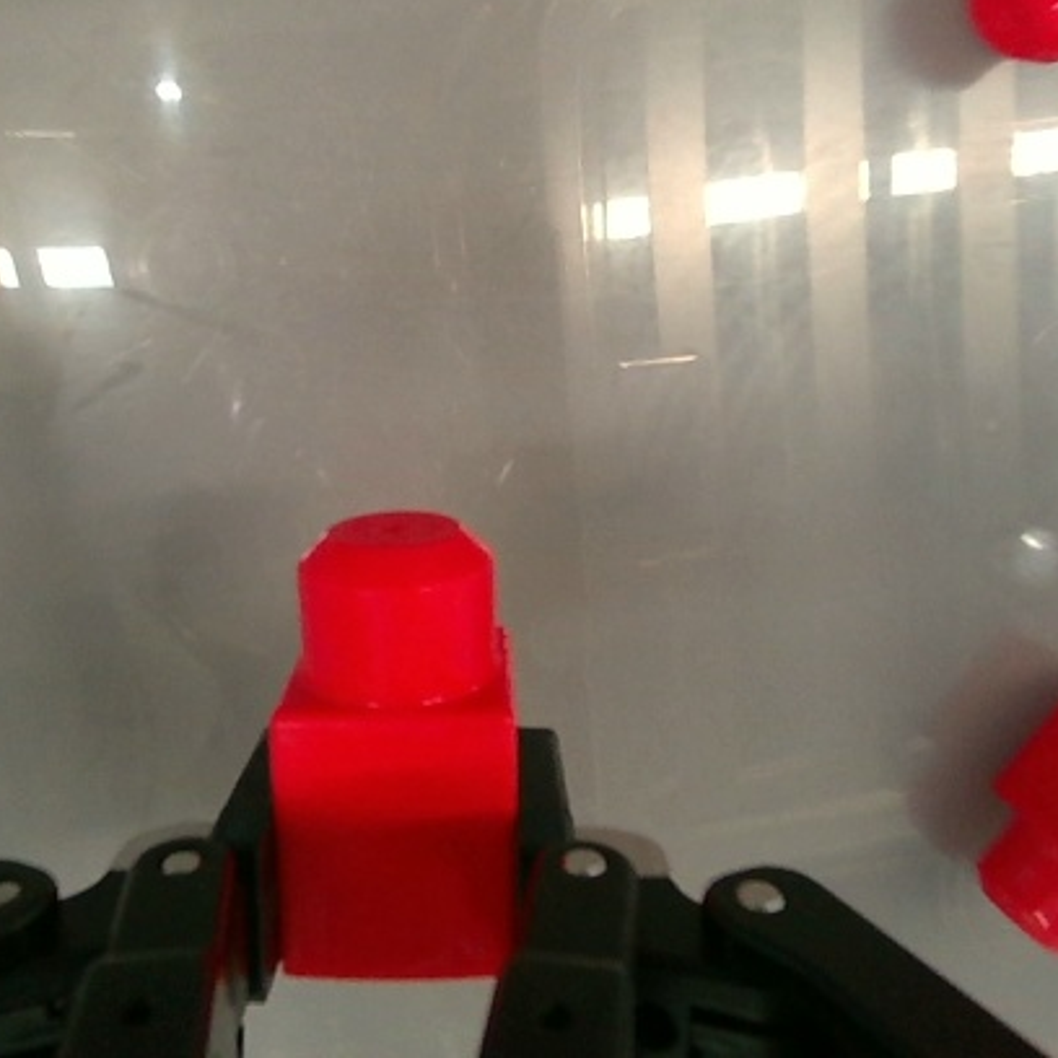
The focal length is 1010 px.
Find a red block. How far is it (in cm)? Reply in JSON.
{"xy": [395, 779], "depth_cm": 12.7}
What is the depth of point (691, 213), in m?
0.209
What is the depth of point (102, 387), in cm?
20.3
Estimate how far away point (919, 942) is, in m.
0.245
